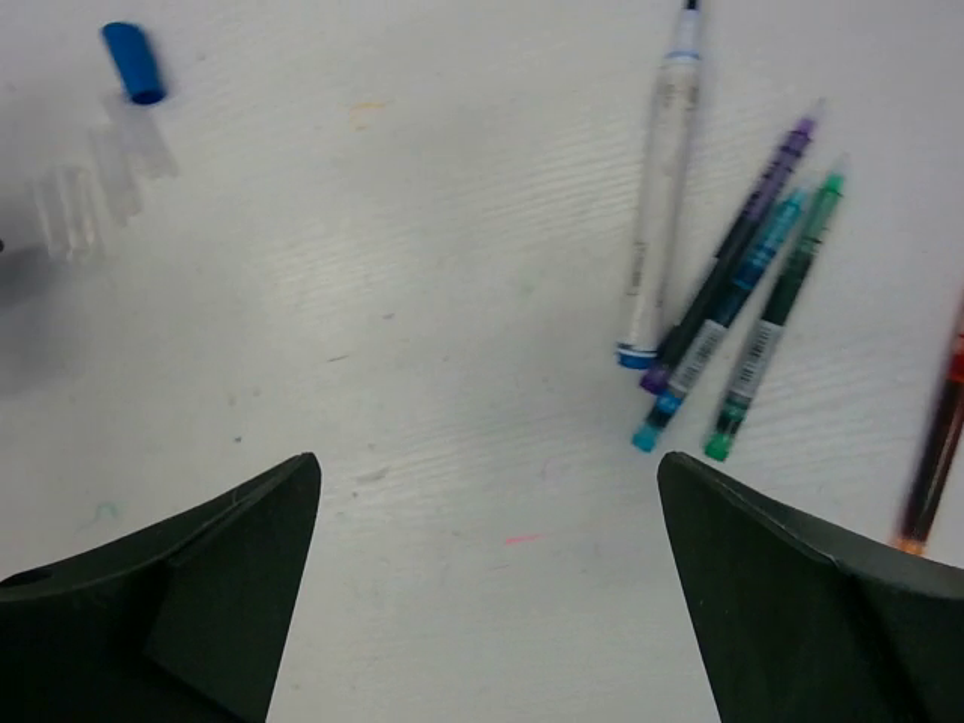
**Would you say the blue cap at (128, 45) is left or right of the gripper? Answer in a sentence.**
For alignment with the blue cap at (128, 45), the direction of travel is left.

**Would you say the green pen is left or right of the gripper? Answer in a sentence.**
For alignment with the green pen, the direction of travel is right.

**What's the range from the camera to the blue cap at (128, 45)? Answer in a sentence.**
The distance from the camera to the blue cap at (128, 45) is 257 mm.

